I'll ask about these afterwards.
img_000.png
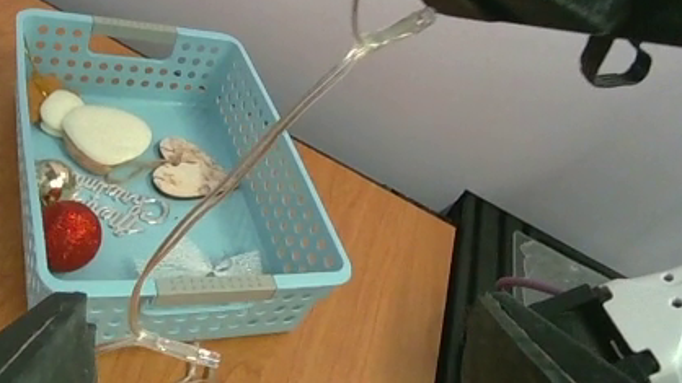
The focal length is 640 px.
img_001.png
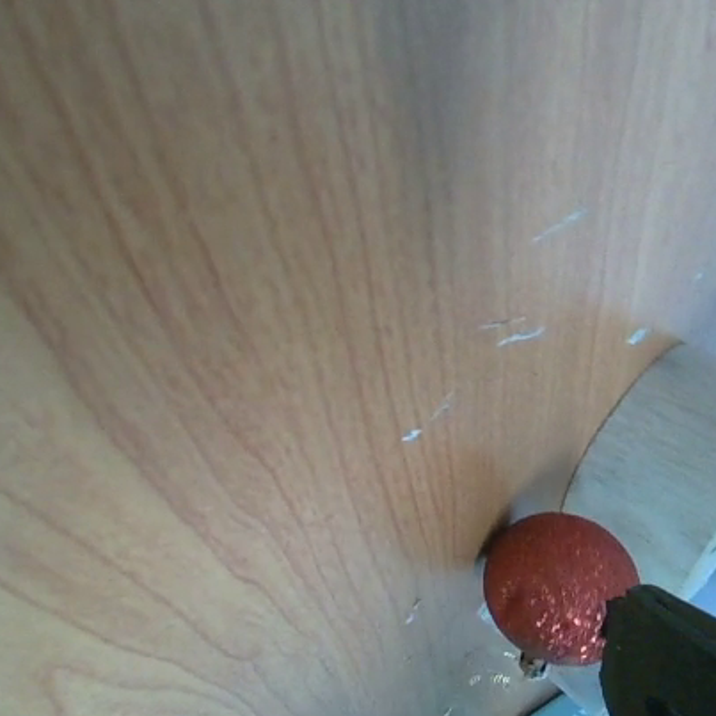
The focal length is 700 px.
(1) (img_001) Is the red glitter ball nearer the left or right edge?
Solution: right
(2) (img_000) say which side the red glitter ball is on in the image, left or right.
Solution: left
